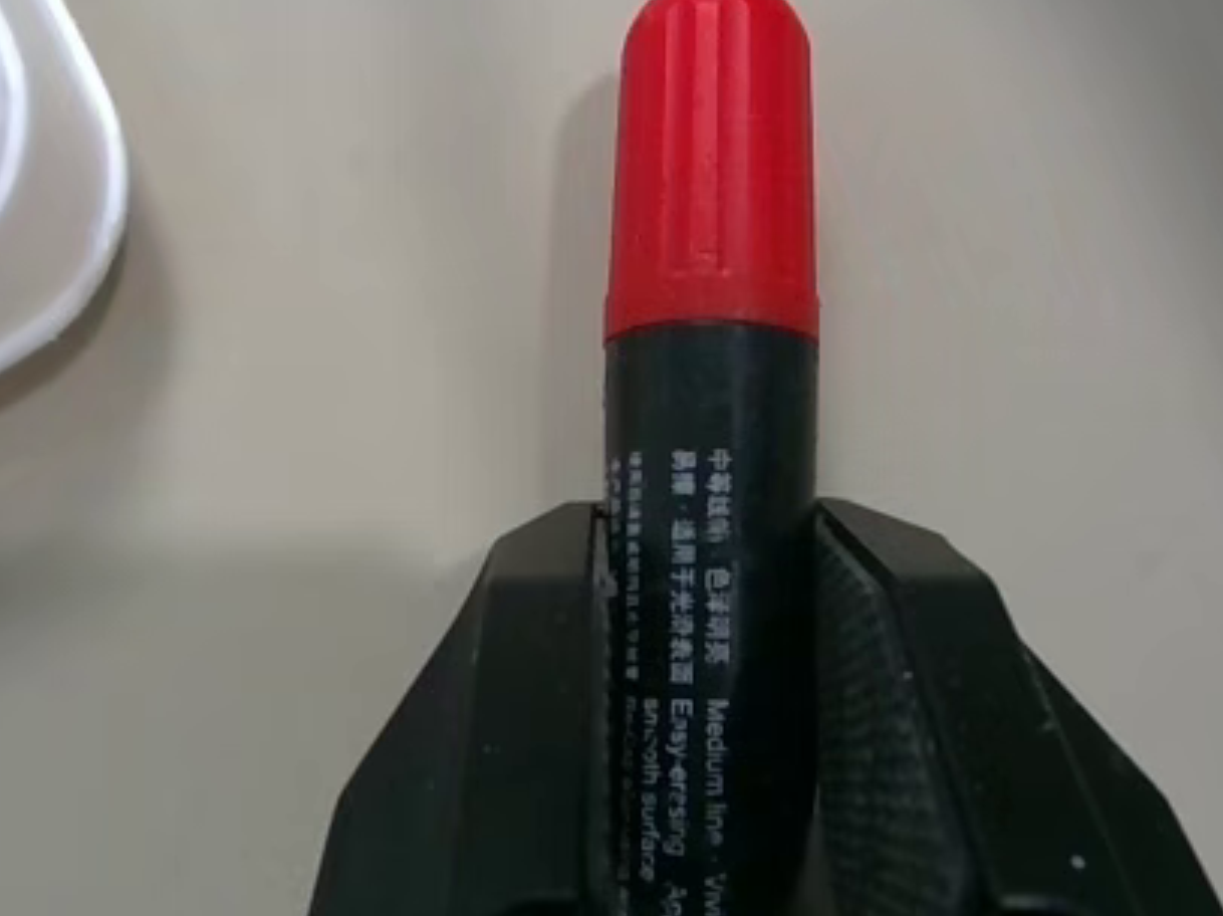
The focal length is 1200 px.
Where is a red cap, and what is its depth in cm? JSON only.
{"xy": [718, 91], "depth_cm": 9.8}
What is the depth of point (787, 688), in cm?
9.0
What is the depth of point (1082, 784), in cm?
6.5
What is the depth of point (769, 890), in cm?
8.7
